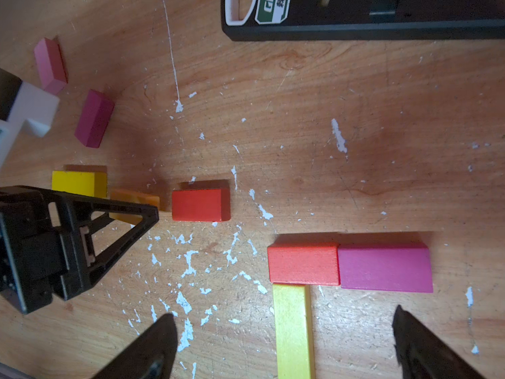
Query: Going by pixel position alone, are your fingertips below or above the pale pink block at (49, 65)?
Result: below
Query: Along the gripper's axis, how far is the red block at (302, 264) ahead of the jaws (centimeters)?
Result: 7.8
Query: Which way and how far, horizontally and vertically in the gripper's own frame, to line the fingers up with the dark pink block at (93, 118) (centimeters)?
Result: 23.5 left, then 4.4 up
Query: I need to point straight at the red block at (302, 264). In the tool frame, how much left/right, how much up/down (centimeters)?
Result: 1.2 right, then 3.9 down
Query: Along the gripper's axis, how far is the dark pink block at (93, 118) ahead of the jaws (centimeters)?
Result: 22.0
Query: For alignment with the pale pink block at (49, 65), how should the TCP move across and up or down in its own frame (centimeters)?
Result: 32.4 left, then 9.9 up
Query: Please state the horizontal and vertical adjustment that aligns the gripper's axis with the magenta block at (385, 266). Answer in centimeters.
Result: 7.0 right, then 2.5 down
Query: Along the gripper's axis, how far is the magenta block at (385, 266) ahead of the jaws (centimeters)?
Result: 6.1
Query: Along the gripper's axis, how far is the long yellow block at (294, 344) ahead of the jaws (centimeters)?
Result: 5.3
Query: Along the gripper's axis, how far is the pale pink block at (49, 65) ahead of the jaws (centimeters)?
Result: 28.3
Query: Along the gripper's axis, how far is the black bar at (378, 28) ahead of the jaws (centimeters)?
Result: 13.3
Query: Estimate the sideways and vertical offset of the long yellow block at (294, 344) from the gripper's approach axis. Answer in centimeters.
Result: 0.6 right, then 9.6 down
